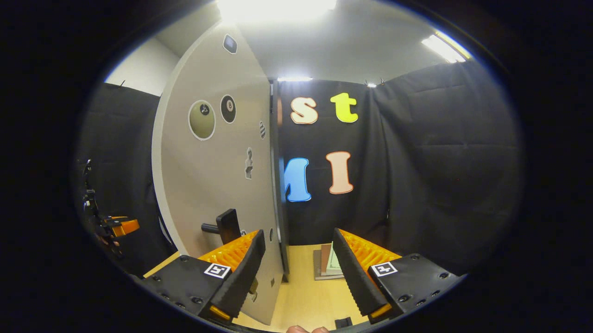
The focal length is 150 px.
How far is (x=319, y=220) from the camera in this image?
3.032ft

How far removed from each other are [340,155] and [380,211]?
51.0cm

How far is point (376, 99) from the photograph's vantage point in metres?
0.937

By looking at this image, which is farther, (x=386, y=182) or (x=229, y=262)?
(x=386, y=182)

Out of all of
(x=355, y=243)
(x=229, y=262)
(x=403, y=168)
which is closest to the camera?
(x=229, y=262)

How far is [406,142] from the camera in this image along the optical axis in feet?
2.387

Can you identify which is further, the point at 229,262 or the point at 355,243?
the point at 355,243

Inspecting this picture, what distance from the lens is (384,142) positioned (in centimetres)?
88.1

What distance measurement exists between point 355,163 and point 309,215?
1.670 feet

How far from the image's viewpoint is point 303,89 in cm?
95.3

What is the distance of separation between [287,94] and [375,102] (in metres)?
0.701

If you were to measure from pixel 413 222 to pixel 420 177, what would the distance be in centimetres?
30.0

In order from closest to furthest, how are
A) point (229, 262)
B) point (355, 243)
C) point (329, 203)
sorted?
point (229, 262) → point (355, 243) → point (329, 203)

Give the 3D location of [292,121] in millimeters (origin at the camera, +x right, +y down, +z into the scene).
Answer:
(-29, -361, 924)

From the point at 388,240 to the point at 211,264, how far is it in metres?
1.024

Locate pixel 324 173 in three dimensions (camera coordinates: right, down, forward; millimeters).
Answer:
(181, 26, 943)

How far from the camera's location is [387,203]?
0.802 metres

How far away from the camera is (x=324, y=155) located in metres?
0.952

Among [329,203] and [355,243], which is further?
[329,203]

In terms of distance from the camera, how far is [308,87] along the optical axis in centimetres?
96.4

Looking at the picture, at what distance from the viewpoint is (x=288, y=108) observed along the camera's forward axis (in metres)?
0.914

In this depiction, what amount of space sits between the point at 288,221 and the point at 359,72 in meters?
1.472

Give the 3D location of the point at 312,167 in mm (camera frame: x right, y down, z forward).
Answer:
(102, -21, 938)
